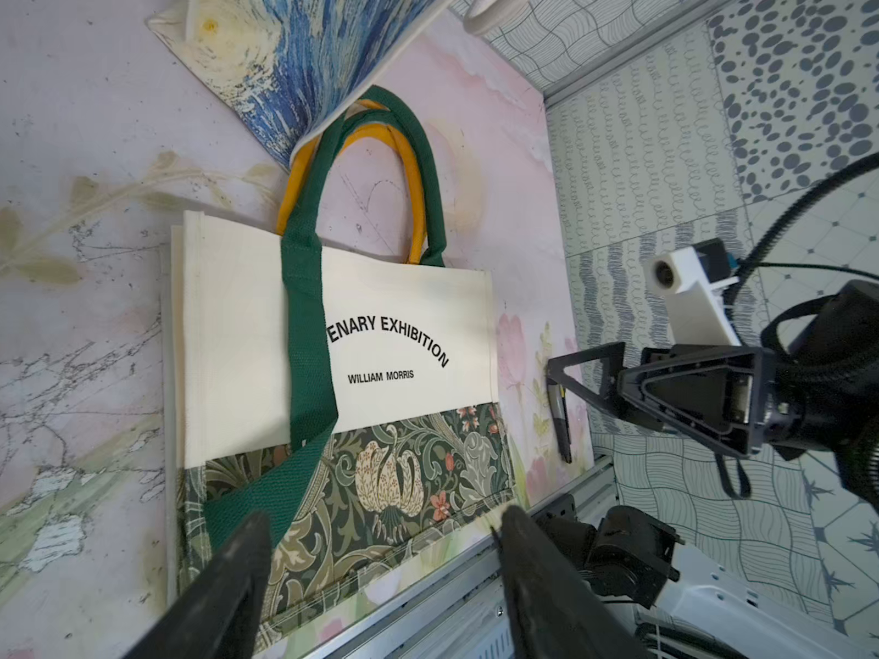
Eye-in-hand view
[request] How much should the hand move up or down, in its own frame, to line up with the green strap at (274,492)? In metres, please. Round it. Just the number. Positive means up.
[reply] -0.10
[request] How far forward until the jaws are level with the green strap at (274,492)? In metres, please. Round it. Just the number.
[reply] 0.10
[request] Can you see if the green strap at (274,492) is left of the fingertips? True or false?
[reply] True
